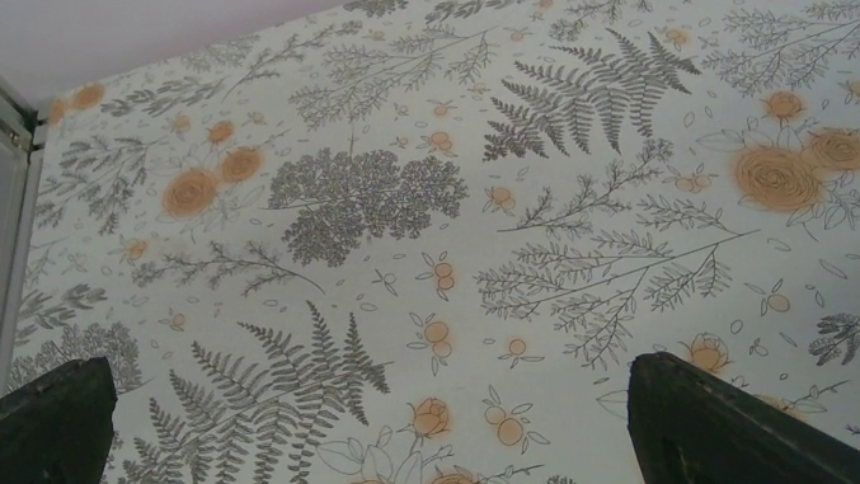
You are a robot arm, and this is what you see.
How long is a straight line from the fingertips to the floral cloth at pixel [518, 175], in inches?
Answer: About 10.7 inches
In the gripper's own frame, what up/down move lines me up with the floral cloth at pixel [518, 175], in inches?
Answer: Down by 2.6 inches
